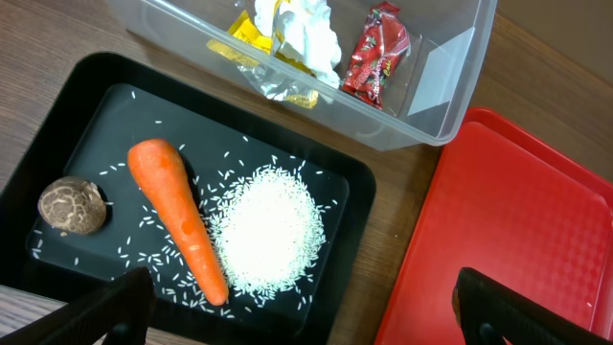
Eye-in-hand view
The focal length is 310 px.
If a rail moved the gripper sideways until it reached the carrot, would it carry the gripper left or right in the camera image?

left

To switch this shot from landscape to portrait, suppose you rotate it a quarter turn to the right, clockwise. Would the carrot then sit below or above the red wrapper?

above

